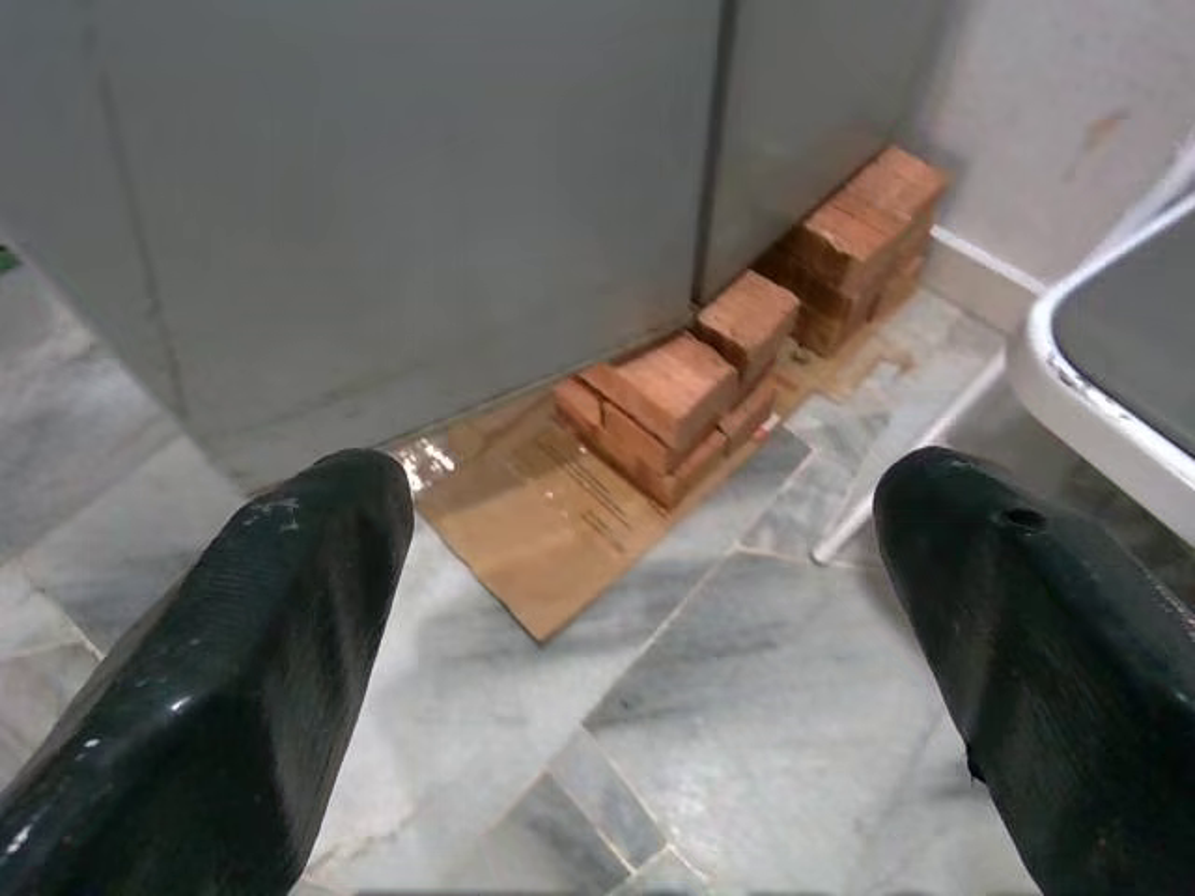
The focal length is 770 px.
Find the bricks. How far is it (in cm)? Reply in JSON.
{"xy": [684, 392], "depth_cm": 72.6}
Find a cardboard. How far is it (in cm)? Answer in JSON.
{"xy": [549, 514], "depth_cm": 86.9}
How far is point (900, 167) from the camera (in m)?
0.90
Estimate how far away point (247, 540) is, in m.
0.07
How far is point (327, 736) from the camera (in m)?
0.07
